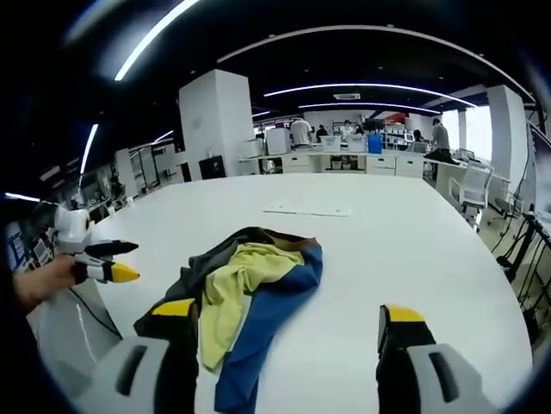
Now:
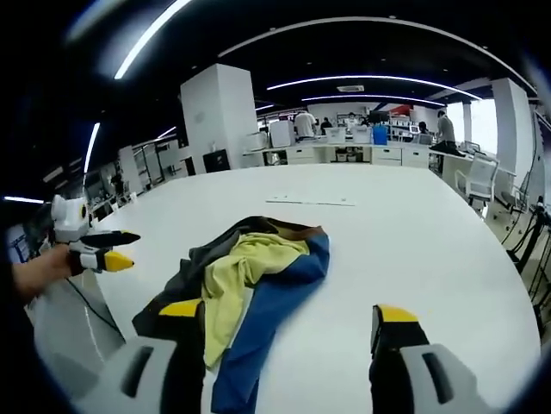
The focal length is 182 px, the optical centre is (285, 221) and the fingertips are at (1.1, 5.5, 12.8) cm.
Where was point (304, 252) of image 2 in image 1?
[299, 262]
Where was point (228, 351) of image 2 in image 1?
[229, 354]
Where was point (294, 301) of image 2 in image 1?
[290, 308]
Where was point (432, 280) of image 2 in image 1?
[423, 288]
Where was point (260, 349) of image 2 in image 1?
[258, 353]
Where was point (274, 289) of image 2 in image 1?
[271, 297]
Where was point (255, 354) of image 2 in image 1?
[254, 357]
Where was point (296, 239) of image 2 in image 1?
[292, 250]
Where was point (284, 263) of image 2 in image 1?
[281, 272]
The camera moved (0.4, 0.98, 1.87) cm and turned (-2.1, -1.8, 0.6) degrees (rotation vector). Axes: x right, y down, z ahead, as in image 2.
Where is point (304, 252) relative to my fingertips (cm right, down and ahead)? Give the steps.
In image 1: (299, 262)
Lens distortion: small
With the camera's turn undone = (299, 262) rotated by (2.1, 1.8, -0.6) degrees = (305, 255)
Shift in y = 255 - 252 = 3 px, too small to triangulate
Depth by eye ~ 33.3 cm
Right of the camera = (x - centre x) * depth / focal length = (304 - 285) * 33.3 / 182 = 3.5 cm
Down from the camera = (y - centre y) * depth / focal length = (252 - 221) * 33.3 / 182 = 5.7 cm
Offset = (right, down, depth) - fingertips = (3.5, 5.7, 33.3) - (1.1, 5.5, 12.8) = (2.4, 0.2, 20.5) cm
Between the fingers? no
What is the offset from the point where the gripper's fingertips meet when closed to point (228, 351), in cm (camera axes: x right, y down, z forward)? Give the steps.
In image 1: (229, 354)
Lens distortion: too large to triangulate
Depth by eye ~ 16.1 cm
Right of the camera ~ -6.5 cm
Down from the camera ~ 14.8 cm
Offset = (right, down, depth) - fingertips = (-6.5, 14.8, 16.1) - (1.1, 5.5, 12.8) = (-7.6, 9.3, 3.3) cm
Between the fingers? no
